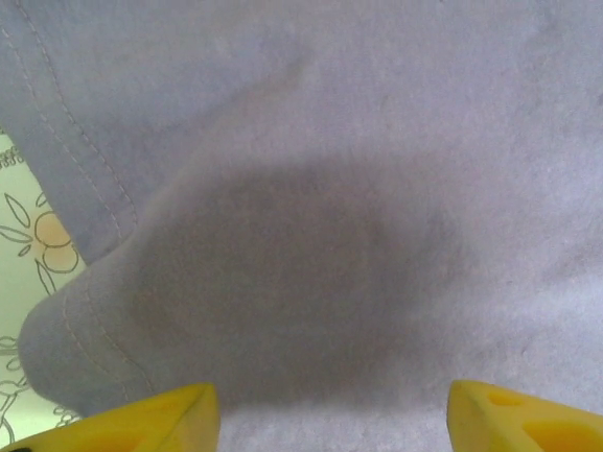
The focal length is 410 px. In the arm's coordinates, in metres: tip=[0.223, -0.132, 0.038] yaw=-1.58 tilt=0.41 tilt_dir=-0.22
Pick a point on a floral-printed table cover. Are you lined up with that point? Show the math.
Floral-printed table cover: pixel (32, 255)
Where the gripper would land: (325, 367)
Gap right in the picture ~ -0.081 m
Gap up in the picture ~ 0.033 m
Picture right, in the arm's axes = (cos(yaw), sin(yaw)) = (cos(-1.58), sin(-1.58)) = (-0.009, -1.000)
Picture up, in the arm's axes = (-sin(yaw), cos(yaw)) = (1.000, -0.009)
Move = gap right * picture right + gap up * picture up = -0.081 * (-0.009, -1.000) + 0.033 * (1.000, -0.009) = (0.034, 0.081) m
Target = tip + move = (0.223, -0.132) + (0.034, 0.081) = (0.257, -0.051) m
Distance to move = sqrt(0.034**2 + 0.081**2) = 0.088 m
Lined up (within 0.02 m)? 0.088 >= 0.02, so no
